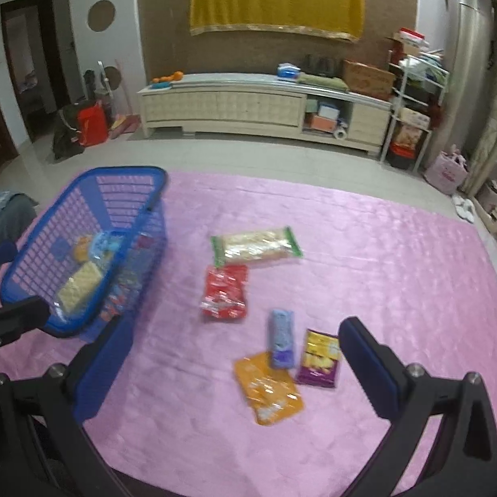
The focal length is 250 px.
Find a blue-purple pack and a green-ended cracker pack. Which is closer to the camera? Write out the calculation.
Blue-purple pack: at (282, 337), depth ≈ 27.5 cm
Green-ended cracker pack: at (256, 247), depth ≈ 37.6 cm
Comparison: 27.5 < 37.6
Closer to the camera: blue-purple pack
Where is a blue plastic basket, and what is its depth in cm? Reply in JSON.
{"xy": [153, 198], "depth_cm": 28.1}
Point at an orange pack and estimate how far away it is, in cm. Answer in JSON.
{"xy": [269, 388], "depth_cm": 24.9}
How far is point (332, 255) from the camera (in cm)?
37.9
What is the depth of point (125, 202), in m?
0.37
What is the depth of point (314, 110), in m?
1.31
